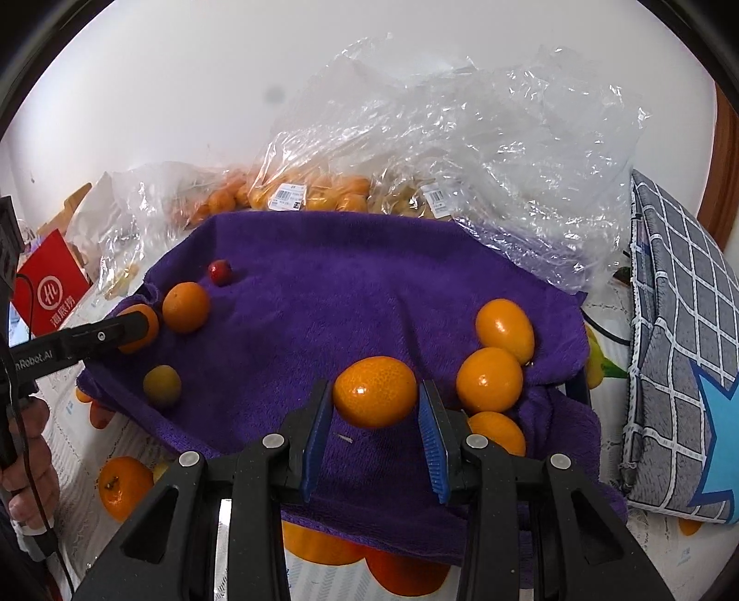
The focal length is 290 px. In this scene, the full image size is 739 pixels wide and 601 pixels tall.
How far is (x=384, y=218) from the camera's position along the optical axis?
0.22 meters

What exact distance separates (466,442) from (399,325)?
10.7 cm

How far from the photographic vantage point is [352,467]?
0.400 ft

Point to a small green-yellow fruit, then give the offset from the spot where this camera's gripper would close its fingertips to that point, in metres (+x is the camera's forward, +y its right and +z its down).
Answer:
[162, 385], offset (0.005, -0.131, 0.007)

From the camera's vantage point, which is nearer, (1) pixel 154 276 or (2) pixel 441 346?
(2) pixel 441 346

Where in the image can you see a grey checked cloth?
[679,352]

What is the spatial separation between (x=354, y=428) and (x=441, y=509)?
6.0 cm

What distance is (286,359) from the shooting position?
17.0cm

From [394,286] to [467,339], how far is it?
0.220 feet

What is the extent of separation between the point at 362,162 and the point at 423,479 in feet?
1.02

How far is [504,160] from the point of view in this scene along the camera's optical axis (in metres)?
0.20

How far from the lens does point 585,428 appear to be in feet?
0.31

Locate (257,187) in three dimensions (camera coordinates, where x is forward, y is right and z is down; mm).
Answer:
(329, -155, -169)

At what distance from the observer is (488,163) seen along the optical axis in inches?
8.32

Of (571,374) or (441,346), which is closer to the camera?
(571,374)

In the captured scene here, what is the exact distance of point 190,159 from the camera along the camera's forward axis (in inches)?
16.03

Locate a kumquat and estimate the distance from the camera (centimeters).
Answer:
(375, 391), 10.7 centimeters

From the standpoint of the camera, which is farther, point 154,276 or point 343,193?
point 343,193

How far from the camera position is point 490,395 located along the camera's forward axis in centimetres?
12.3

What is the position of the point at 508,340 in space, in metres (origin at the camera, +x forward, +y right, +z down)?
(0.139, 0.071, 0.014)
